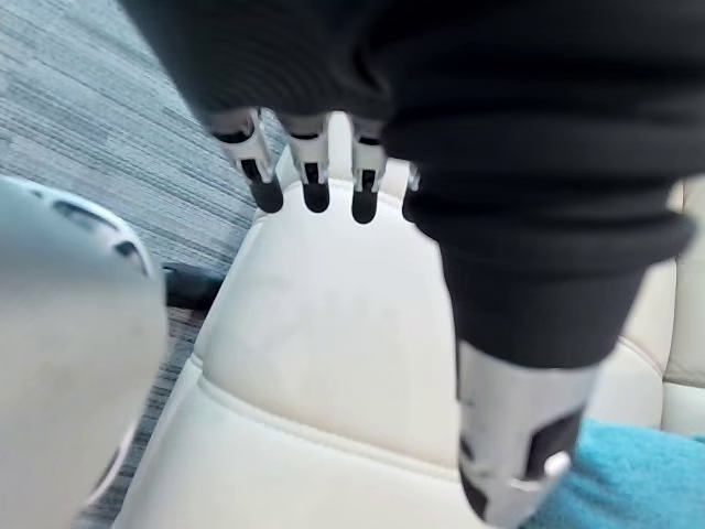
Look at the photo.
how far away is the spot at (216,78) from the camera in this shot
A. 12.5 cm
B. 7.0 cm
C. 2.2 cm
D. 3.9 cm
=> B
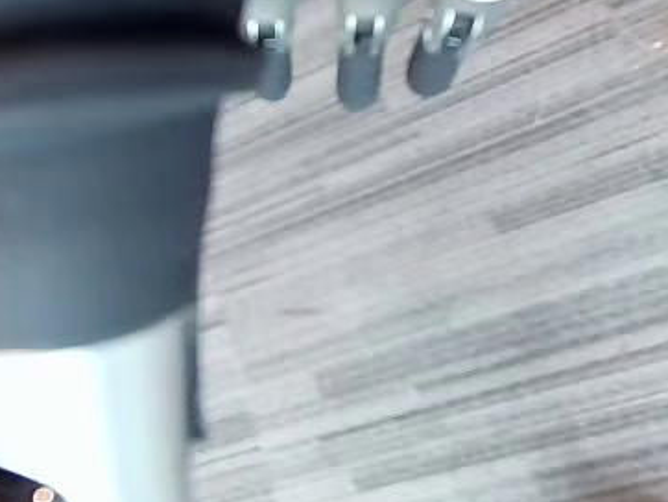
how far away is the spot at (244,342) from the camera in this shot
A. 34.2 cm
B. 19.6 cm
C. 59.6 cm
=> C
